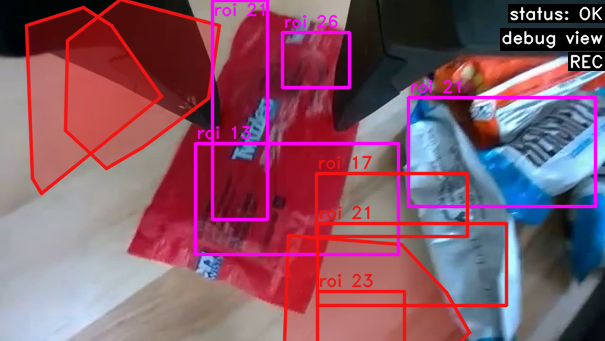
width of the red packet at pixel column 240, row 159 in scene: 6 centimeters
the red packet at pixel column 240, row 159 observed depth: 10 centimeters
